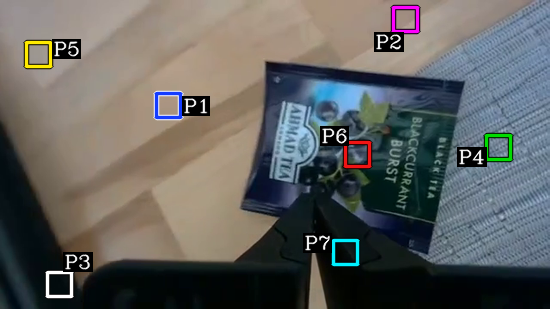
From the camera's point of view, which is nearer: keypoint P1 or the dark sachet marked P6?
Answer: the dark sachet marked P6
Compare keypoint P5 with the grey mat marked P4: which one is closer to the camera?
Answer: the grey mat marked P4
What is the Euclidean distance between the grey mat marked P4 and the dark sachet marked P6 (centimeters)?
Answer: 5.6 centimeters
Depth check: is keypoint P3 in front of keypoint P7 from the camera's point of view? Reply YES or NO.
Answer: NO
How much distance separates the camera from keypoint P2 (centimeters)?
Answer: 11.7 centimeters
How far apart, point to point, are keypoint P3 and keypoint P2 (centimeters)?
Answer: 20.0 centimeters
